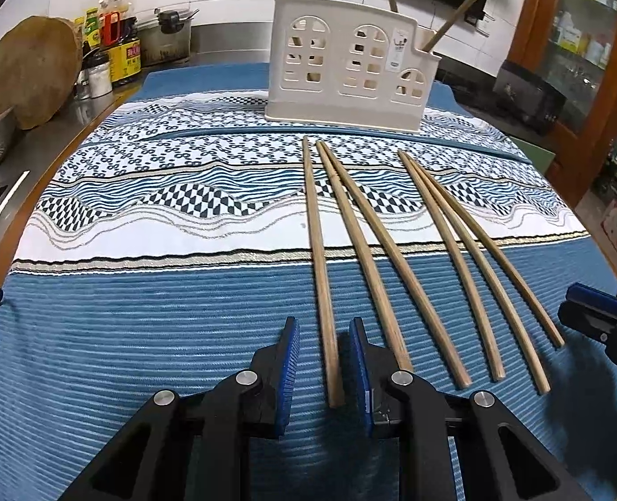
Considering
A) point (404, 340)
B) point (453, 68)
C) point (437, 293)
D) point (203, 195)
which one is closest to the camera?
point (404, 340)

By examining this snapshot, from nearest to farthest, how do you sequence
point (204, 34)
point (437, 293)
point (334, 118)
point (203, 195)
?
point (437, 293), point (203, 195), point (334, 118), point (204, 34)

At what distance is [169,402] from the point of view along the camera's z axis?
66 millimetres

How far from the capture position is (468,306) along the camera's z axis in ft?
0.492

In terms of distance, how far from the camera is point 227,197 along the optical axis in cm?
18.9

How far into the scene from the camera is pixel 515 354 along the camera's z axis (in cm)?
12.8

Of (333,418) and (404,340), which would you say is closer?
(333,418)

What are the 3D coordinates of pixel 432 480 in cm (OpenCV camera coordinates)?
(2.6, 4.9, 3.8)

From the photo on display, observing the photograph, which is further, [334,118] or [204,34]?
[204,34]

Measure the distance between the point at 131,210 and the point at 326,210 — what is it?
0.146 meters

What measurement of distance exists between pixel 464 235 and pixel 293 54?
0.765 feet

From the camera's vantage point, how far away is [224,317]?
131mm

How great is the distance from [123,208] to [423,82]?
1.074ft

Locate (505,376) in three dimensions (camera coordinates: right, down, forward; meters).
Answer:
(0.114, 0.074, 0.118)

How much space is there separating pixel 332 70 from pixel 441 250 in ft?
0.681

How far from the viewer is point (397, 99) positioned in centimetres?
26.9

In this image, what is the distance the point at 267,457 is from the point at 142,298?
0.341 feet

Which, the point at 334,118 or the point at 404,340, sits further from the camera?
the point at 334,118

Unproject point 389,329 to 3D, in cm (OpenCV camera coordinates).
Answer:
(4.1, 4.0, 13.2)

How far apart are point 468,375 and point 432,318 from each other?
3.9cm

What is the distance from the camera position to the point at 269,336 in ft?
0.421

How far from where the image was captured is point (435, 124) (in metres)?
0.360

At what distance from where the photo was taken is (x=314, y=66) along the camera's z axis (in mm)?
234
